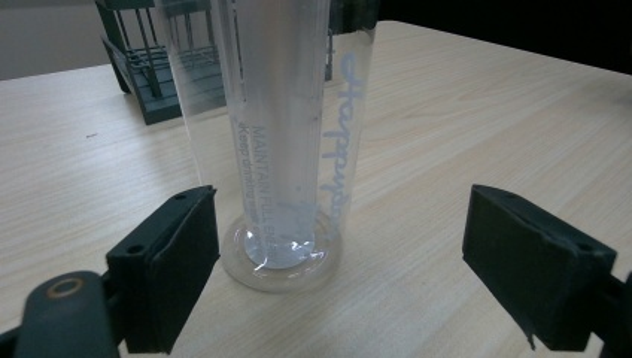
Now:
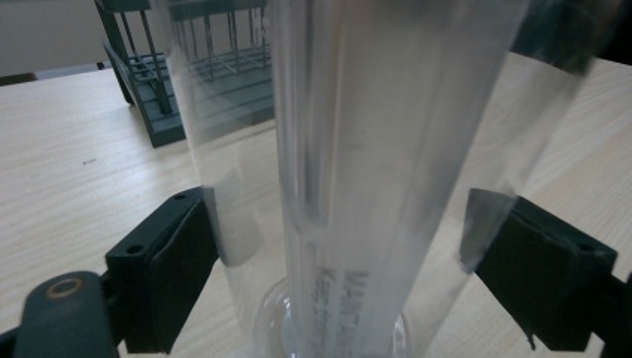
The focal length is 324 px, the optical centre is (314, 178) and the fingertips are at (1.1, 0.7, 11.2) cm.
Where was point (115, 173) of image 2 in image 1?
[114, 143]
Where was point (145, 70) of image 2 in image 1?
[138, 60]
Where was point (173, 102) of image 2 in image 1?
[163, 88]
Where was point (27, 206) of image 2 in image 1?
[42, 166]
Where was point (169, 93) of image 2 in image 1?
[160, 80]
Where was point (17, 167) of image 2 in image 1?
[30, 140]
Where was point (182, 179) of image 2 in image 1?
[171, 147]
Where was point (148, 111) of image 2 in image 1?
[142, 94]
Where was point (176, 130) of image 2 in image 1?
[165, 110]
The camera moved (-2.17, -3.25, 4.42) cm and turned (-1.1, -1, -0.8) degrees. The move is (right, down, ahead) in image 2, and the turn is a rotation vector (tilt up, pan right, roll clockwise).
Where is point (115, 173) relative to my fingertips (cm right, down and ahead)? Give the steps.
Same point in image 1: (114, 143)
Lens distortion: small
With the camera's turn undone = (114, 143) rotated by (1.1, 1, 0.8) degrees = (122, 134)
Disparity in y = 134 - 173 = -39 px
Pixels from centre = 134 - 178 = -44 px
Depth = (focal length × move down - pixels from centre × move ahead) / disparity = (324 × (-3.25) - (-44) × 4.42) / (-39) = (-1053 - (-194.48)) / (-39) = -858.52 / (-39) = 22.0 cm
Right of the camera ≈ -13.7 cm
Down from the camera ≈ -0.3 cm
From the fingertips = (right, down, depth) - fingertips = (-13.7, -0.3, 22.0) - (1.1, 0.7, 11.2) = (-14.8, -1.0, 10.8) cm
Between the fingers? no
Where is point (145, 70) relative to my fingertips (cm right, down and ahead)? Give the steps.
Same point in image 1: (138, 60)
Lens distortion: small, but the parallax is too slight for a reliable depth
Depth ≈ 25.2 cm
Right of the camera ≈ -13.3 cm
Down from the camera ≈ -8.5 cm
From the fingertips = (right, down, depth) - fingertips = (-13.3, -8.5, 25.2) - (1.1, 0.7, 11.2) = (-14.4, -9.2, 14.0) cm
Between the fingers? no
